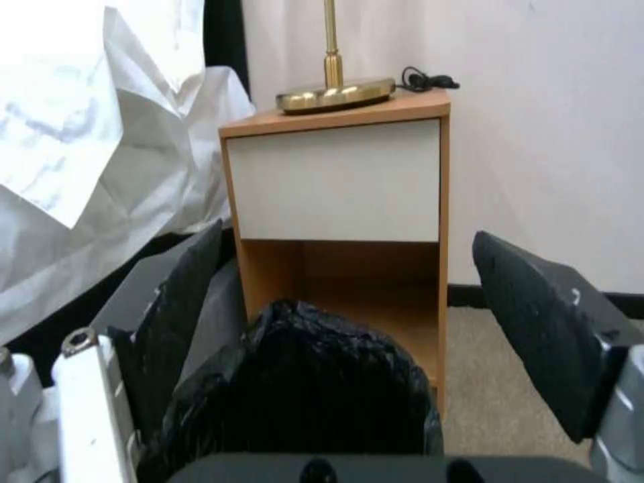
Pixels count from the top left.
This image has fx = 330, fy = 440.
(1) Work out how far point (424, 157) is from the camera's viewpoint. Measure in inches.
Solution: approx. 19.6 in
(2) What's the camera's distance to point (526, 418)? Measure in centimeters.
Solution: approx. 61.2 cm
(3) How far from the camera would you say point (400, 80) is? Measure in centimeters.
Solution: approx. 78.7 cm
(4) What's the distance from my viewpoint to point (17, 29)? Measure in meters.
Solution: approx. 0.316 m
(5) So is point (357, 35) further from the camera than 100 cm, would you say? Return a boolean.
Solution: false
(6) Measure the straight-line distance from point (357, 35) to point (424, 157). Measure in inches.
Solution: approx. 16.1 in
